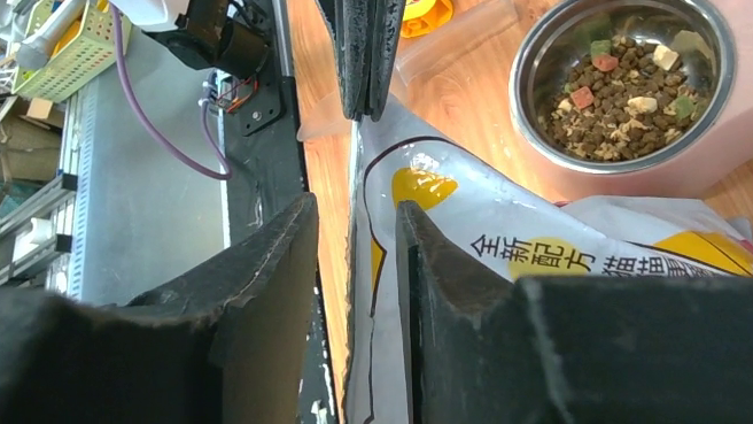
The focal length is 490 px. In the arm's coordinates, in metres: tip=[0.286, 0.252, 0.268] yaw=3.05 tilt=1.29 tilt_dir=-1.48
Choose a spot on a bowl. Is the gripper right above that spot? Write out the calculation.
Bowl: pixel (638, 8)
Where the gripper would land: (383, 216)
Error right in the image ≈ 0.081 m
Error up in the image ≈ 0.170 m
Image right, in the arm's axes = (cos(yaw), sin(yaw)) = (cos(3.05), sin(3.05)) = (-0.996, 0.091)
Image up, in the arm's axes = (-sin(yaw), cos(yaw)) = (-0.091, -0.996)
Move = error right * image right + error up * image up = 0.081 * (-0.996, 0.091) + 0.170 * (-0.091, -0.996) = (-0.096, -0.162) m
New position = tip + move = (0.286, 0.252) + (-0.096, -0.162) = (0.190, 0.090) m
Distance to move = sqrt((-0.096)^2 + (-0.162)^2) = 0.188 m
Lined up (within 0.02 m)? 0.188 >= 0.02, so no
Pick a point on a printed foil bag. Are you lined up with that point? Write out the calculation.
Printed foil bag: pixel (600, 236)
Where the gripper would land: (383, 216)
Error right in the image ≈ 0.058 m
Error up in the image ≈ -0.007 m
Image right, in the arm's axes = (cos(yaw), sin(yaw)) = (cos(3.05), sin(3.05)) = (-0.996, 0.091)
Image up, in the arm's axes = (-sin(yaw), cos(yaw)) = (-0.091, -0.996)
Move = error right * image right + error up * image up = 0.058 * (-0.996, 0.091) + (-0.007) * (-0.091, -0.996) = (-0.057, 0.012) m
New position = tip + move = (0.286, 0.252) + (-0.057, 0.012) = (0.229, 0.264) m
Distance to move = sqrt((-0.057)^2 + 0.012^2) = 0.058 m
Lined up (within 0.02 m)? 0.058 >= 0.02, so no
